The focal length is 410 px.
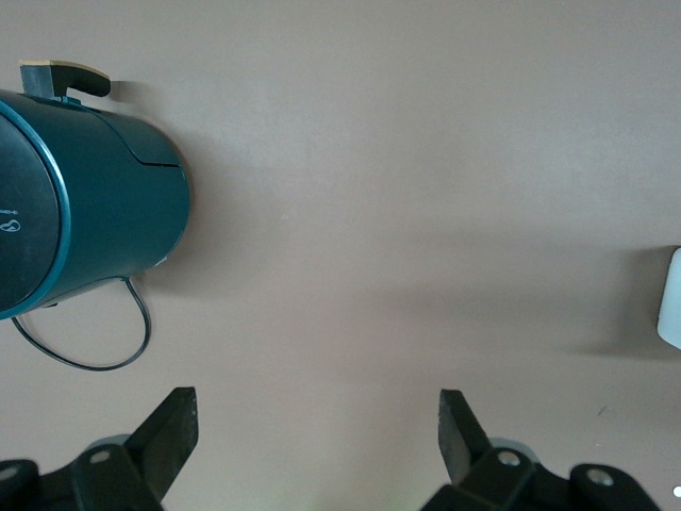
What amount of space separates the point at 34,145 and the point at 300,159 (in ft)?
1.034

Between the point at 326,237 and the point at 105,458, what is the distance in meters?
0.509

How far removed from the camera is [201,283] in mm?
627

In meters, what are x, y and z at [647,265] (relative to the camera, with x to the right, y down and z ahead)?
(0.437, 0.008, 0.588)

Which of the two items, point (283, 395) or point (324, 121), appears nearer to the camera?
point (324, 121)

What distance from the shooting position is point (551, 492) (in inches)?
3.93

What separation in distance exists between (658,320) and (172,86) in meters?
0.778

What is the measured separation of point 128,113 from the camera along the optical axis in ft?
1.923

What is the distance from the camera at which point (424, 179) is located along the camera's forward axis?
0.583 m

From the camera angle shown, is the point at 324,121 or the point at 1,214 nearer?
the point at 1,214

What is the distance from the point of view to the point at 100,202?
1.323ft

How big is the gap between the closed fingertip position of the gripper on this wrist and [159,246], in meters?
0.458

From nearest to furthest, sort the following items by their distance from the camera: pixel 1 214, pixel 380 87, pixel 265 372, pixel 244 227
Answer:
pixel 1 214 → pixel 380 87 → pixel 244 227 → pixel 265 372

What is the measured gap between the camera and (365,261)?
0.609 metres

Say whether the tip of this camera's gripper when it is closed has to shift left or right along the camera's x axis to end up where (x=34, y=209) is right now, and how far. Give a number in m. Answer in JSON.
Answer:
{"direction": "left", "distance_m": 0.260}

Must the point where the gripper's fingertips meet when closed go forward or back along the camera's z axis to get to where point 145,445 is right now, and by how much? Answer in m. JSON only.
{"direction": "back", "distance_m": 0.049}

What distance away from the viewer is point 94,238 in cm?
40.2

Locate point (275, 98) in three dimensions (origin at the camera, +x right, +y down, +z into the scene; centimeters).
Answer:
(-9.6, -22.5, 57.3)

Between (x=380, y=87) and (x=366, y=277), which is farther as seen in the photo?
(x=366, y=277)

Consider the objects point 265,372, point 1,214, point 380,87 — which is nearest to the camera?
point 1,214

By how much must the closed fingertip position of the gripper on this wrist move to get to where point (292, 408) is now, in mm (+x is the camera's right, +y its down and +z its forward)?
(-72, 174, 493)

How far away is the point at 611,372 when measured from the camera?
0.619m

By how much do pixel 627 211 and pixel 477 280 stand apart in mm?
228

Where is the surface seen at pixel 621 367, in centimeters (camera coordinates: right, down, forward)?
(42.0, 16.3, 61.7)

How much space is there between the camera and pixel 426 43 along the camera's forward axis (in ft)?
1.807

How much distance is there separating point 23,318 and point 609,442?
94.5 cm

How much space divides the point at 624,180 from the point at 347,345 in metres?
0.459
